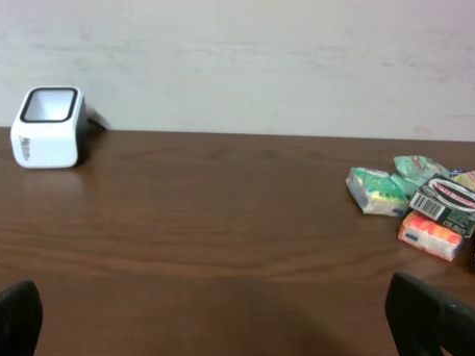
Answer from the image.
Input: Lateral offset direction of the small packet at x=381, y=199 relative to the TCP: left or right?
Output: Right.
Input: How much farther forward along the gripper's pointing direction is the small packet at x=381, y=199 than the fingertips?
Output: 29.1 centimetres.
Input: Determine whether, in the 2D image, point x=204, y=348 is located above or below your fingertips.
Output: Below.
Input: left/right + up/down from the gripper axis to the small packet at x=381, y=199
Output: 20.6 centimetres to the right and 11.1 centimetres down.
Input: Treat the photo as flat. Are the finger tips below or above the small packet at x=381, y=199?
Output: Below.
